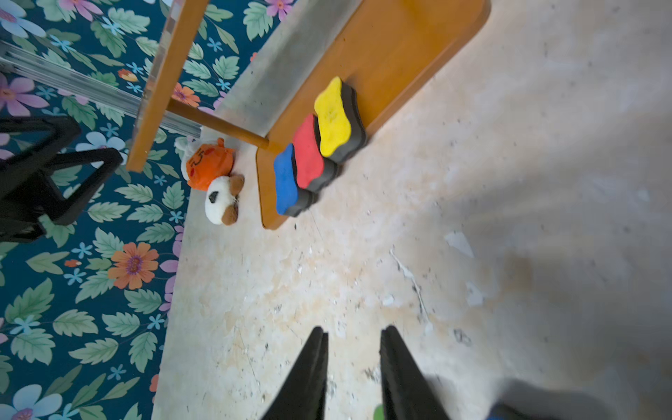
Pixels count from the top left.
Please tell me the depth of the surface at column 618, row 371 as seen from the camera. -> 0.094 meters from the camera.
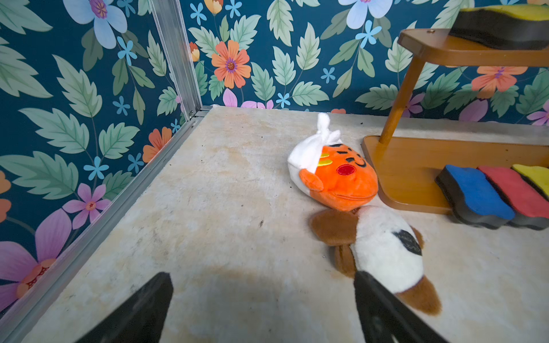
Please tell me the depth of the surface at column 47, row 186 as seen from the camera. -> 0.240 meters from the camera.
